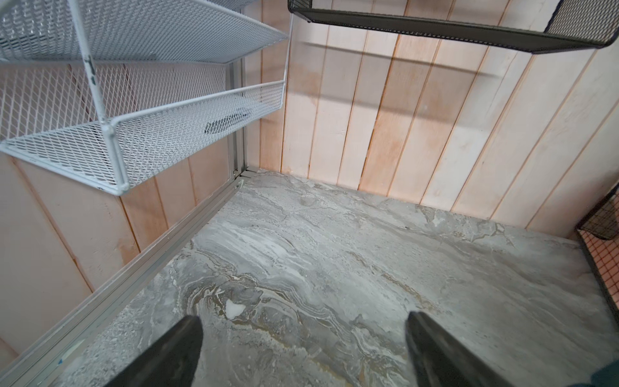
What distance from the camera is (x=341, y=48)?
0.387m

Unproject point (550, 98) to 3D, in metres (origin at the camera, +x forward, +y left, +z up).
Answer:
(0.351, -0.400, 0.152)

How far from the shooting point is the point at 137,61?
247mm

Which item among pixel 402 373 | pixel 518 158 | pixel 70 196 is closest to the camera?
pixel 402 373

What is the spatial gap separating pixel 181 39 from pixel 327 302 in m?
0.311

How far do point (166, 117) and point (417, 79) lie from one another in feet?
1.313

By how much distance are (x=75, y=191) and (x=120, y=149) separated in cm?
16.5

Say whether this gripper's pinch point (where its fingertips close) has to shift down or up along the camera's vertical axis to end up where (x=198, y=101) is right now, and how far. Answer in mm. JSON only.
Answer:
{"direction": "up", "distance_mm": 128}

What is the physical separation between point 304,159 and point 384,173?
17.8cm

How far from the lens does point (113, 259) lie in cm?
28.5

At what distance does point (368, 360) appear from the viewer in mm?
199

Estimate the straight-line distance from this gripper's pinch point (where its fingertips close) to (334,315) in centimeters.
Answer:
15.3

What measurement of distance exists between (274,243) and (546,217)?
53.1 cm

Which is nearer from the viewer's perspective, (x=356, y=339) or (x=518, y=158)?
(x=356, y=339)

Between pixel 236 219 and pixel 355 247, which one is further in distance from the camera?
pixel 236 219

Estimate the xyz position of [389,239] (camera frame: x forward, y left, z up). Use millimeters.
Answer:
(338, -134, -60)

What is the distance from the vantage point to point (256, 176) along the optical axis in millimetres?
457

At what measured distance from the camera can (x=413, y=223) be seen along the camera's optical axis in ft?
1.248

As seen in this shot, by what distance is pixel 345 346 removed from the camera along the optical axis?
0.207 m

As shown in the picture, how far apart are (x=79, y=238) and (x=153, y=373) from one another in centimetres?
26.9

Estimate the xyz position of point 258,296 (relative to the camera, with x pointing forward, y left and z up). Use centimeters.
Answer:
(23.8, 5.0, -10.1)

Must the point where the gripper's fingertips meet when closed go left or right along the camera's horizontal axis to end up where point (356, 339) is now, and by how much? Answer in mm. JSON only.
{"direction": "right", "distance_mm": 52}

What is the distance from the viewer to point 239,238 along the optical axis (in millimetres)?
305

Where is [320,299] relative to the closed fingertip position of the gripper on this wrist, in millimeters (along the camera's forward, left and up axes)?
(149, -19, -56)

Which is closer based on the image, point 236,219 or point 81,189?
point 81,189

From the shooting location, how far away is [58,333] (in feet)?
0.731

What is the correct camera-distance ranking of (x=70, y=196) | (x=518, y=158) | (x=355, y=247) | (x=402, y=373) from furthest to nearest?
(x=518, y=158), (x=355, y=247), (x=70, y=196), (x=402, y=373)
